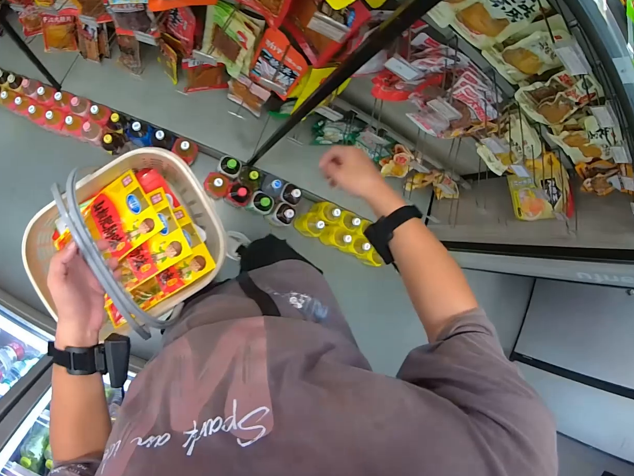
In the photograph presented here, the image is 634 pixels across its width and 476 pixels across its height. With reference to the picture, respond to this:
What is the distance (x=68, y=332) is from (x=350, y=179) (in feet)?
1.46

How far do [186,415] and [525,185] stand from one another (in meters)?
1.21

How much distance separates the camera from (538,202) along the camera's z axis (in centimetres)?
99.6

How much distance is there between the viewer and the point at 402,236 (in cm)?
43.9

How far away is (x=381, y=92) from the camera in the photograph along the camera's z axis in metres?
0.79

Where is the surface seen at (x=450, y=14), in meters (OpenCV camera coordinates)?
(0.277, -0.407, 0.453)

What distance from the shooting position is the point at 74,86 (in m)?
0.92

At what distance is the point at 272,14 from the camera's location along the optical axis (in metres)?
0.65

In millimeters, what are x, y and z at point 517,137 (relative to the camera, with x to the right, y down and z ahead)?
(602, -272, 760)

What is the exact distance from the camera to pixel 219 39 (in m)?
0.78

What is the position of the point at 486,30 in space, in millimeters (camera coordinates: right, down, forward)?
(371, -404, 478)

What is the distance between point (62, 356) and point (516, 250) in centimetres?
137.9

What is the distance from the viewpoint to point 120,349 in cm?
31.7

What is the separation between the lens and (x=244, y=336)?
33.1 cm

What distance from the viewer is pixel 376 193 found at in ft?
1.52

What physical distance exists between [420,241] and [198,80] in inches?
42.29

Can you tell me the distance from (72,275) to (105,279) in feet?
0.23
